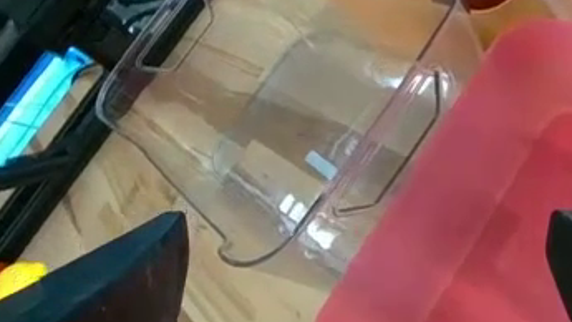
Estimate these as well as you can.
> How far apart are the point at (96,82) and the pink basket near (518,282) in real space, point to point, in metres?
0.540m
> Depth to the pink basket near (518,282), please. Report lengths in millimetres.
260mm
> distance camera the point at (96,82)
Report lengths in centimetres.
65.4cm
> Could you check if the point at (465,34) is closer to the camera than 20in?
Yes
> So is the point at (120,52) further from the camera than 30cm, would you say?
Yes
